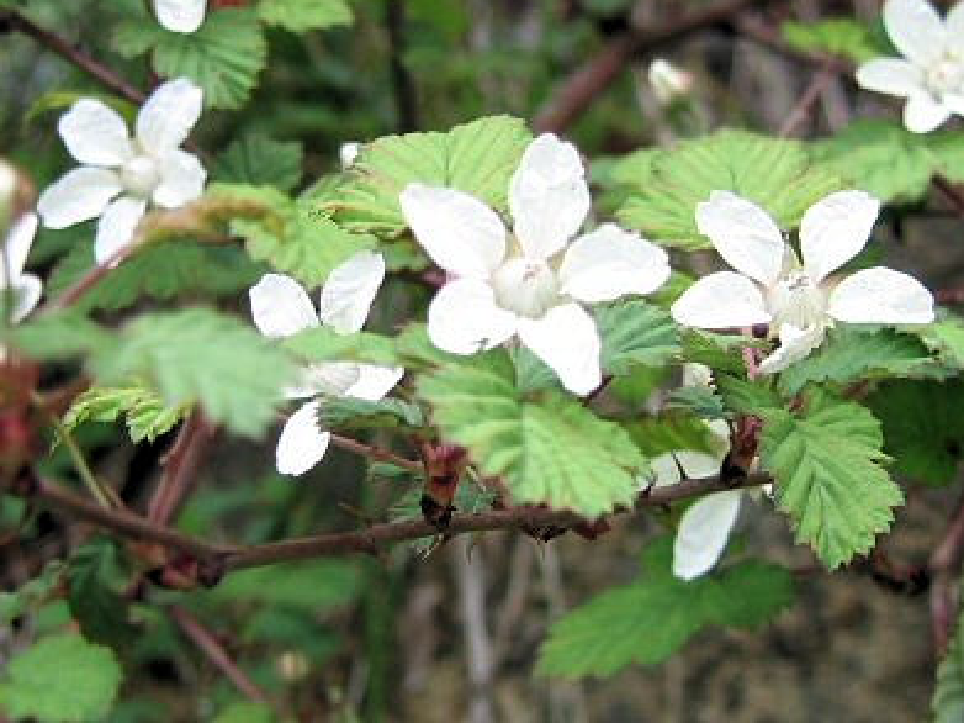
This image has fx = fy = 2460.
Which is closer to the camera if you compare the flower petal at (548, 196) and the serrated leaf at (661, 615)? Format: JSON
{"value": "flower petal"}

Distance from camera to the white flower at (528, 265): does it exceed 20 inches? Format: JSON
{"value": false}

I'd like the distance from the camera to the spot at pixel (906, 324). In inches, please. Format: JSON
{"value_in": 11.3}

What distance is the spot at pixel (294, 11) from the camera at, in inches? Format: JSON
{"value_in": 14.0}

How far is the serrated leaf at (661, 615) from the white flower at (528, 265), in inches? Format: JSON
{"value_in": 3.6}

